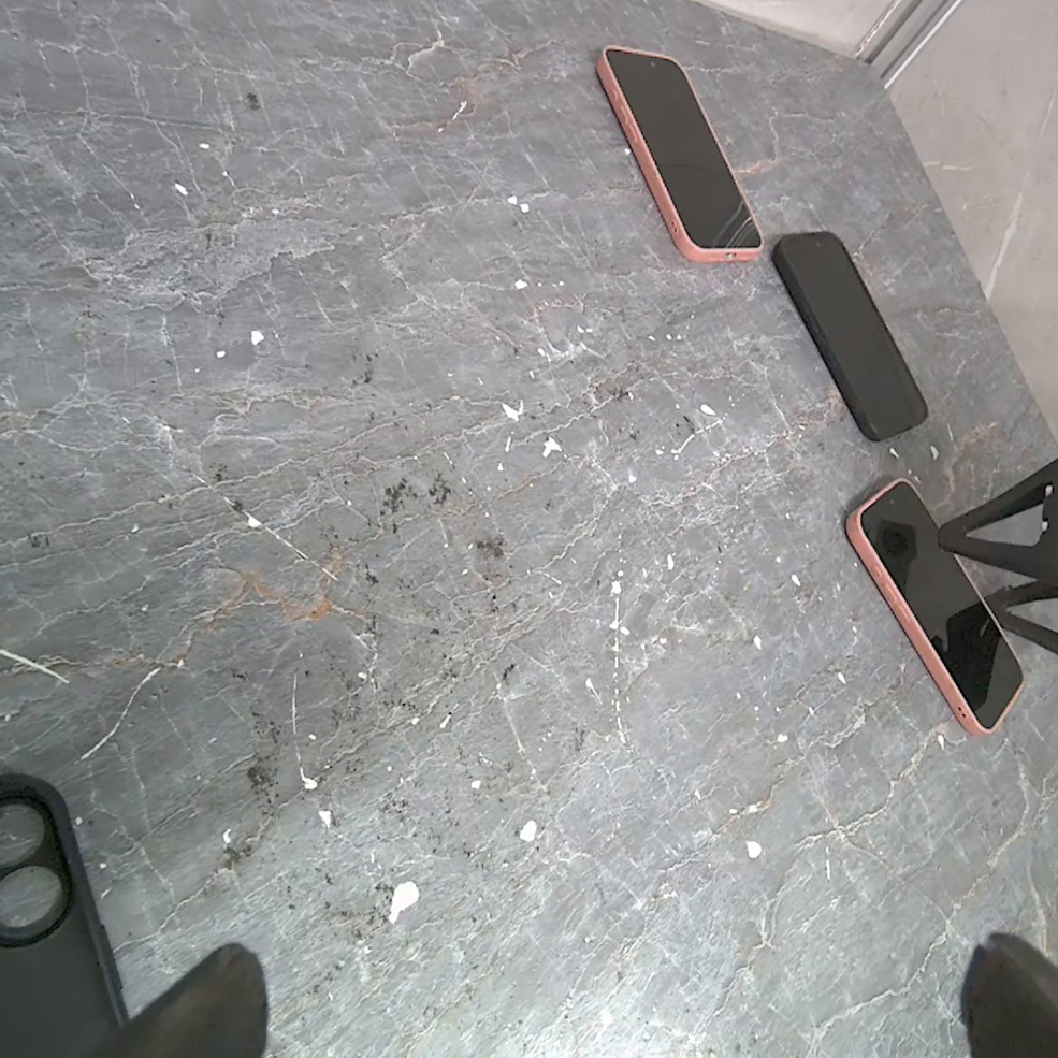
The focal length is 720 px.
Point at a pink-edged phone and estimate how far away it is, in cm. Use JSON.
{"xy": [681, 160], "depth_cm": 47.4}
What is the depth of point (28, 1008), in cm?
19.9
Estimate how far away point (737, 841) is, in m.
0.331
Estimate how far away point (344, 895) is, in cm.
24.6
